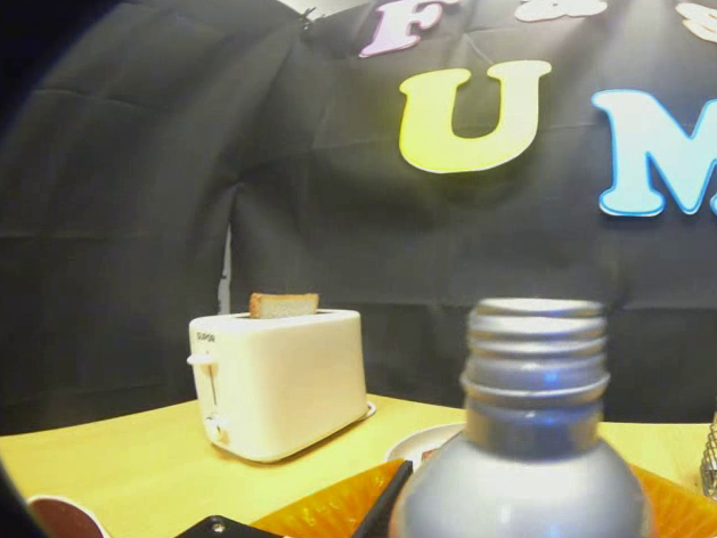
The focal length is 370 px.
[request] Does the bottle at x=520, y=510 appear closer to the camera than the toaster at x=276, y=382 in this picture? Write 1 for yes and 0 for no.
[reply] 1
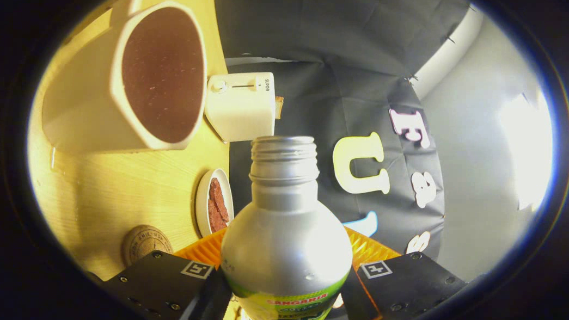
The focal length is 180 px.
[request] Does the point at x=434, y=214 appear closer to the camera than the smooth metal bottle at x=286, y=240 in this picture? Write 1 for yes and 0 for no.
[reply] 0
